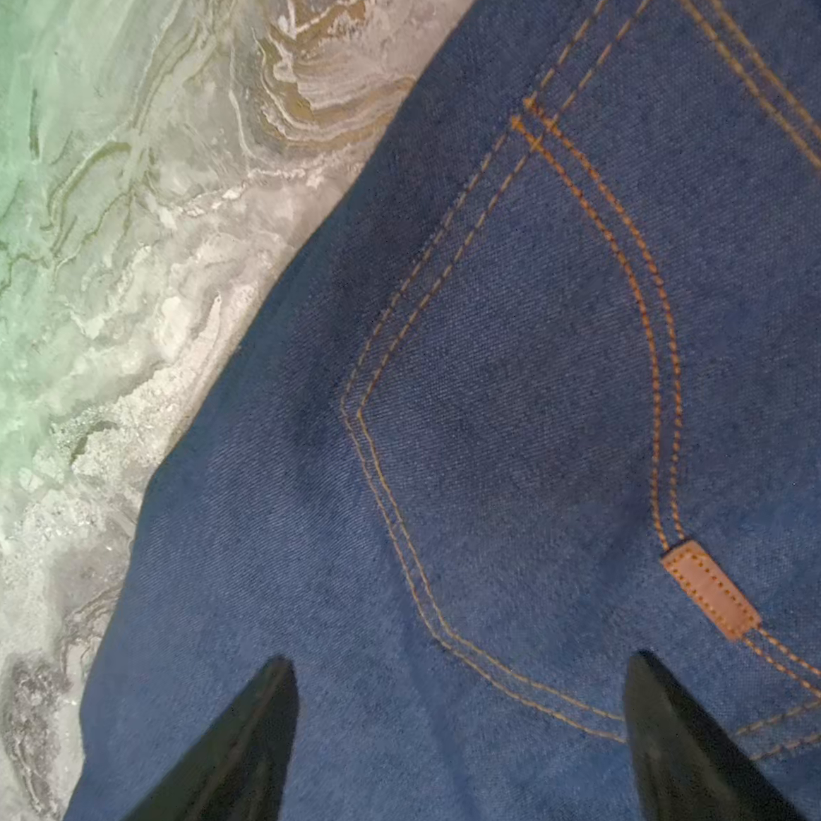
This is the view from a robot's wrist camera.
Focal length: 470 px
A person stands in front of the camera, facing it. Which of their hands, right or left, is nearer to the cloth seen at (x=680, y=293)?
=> Left
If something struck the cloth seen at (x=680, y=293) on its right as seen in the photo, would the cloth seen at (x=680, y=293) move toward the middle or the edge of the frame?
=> The middle
